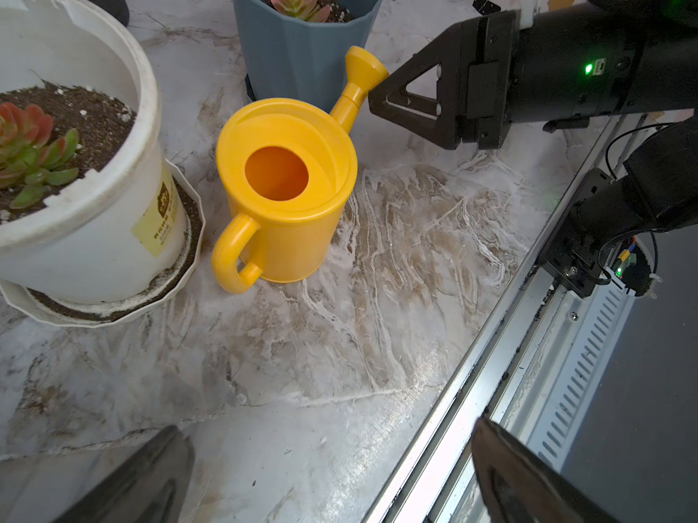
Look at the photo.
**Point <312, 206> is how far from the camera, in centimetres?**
18.8 centimetres

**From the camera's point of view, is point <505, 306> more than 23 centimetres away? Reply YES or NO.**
YES

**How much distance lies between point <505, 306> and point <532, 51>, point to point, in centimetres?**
24.1 centimetres

